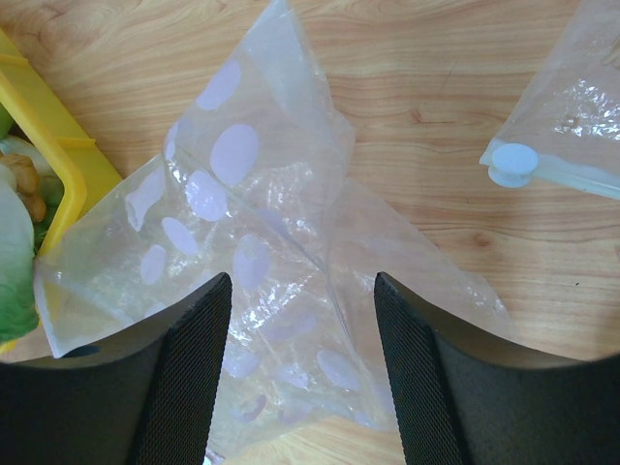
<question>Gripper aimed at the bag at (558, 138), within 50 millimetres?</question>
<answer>no</answer>
